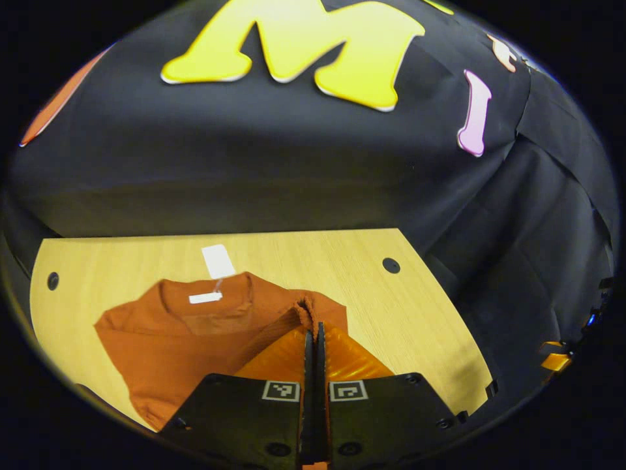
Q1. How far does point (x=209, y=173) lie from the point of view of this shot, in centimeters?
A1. The camera is 30.8 cm from point (x=209, y=173).

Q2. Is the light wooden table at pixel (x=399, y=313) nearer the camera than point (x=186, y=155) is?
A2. No

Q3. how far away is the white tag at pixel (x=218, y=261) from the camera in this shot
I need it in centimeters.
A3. It's 39.3 cm away.

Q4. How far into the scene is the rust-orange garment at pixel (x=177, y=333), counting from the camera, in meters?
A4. 0.249 m from the camera.

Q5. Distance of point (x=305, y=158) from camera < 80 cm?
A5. Yes

